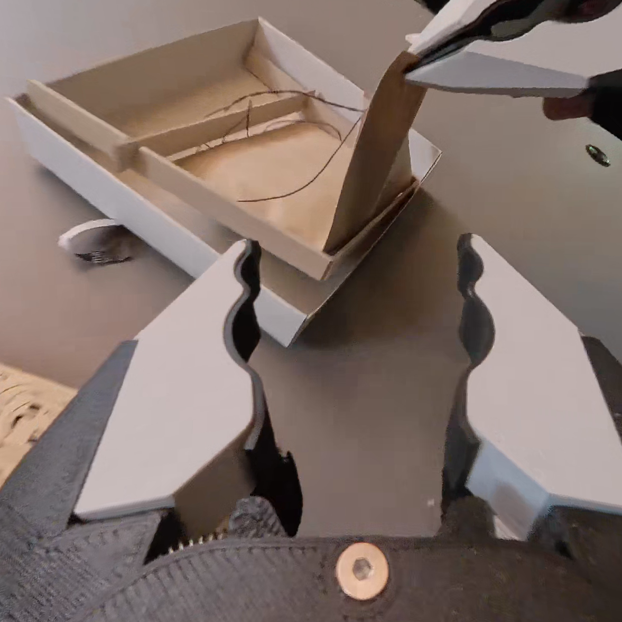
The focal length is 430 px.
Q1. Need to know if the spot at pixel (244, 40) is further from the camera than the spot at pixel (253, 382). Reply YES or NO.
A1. YES

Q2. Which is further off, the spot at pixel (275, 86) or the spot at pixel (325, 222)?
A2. The spot at pixel (275, 86)

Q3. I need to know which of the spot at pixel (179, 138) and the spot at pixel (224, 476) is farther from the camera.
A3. The spot at pixel (179, 138)

